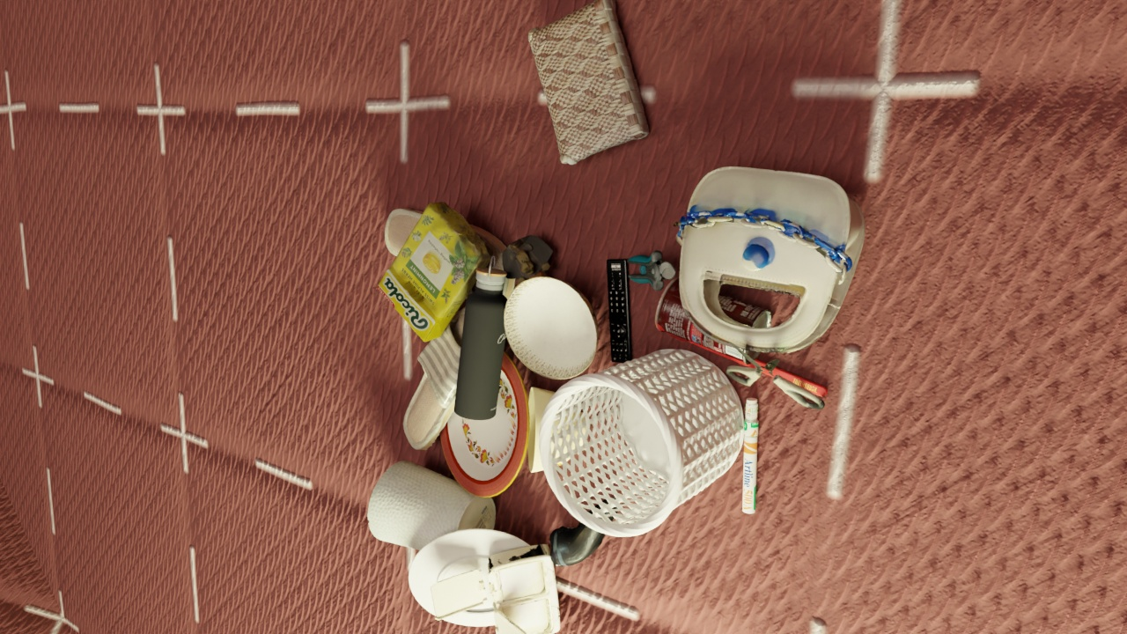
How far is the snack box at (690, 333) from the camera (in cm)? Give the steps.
Endpoints: (662, 290), (754, 320)
Real size: about 11.6 cm
Size in the image = sqrt((754 - 662)^2 + (320 - 290)^2) = 97 px
Focal length: about 810 px
Depth = focal length * real size / size in the image = 810 * 11.6 / 97 = 96.9 cm
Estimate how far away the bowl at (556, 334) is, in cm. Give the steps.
Endpoints: (550, 277), (550, 379)
Real size: about 14.0 cm
Size in the image = 379 - 277 = 102 px
Depth = focal length * real size / size in the image = 810 * 14.0 / 102 = 111.2 cm
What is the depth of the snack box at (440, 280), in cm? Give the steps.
Endpoints: (465, 219), (400, 316)
Real size: about 17.0 cm
Size in the image = sqrt((465 - 400)^2 + (316 - 219)^2) = 117 px
Depth = focal length * real size / size in the image = 810 * 17.0 / 117 = 117.7 cm
